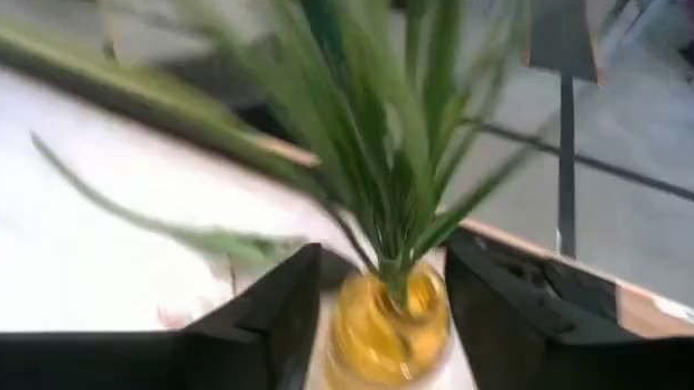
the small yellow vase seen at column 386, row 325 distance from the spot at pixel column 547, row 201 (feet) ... 5.2
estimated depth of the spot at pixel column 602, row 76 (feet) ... 7.2
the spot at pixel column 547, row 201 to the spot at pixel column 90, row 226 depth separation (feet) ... 3.9
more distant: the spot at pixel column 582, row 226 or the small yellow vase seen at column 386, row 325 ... spot at pixel column 582, row 226
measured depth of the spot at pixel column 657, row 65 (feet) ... 7.7
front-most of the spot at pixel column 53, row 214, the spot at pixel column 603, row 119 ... spot at pixel column 53, row 214
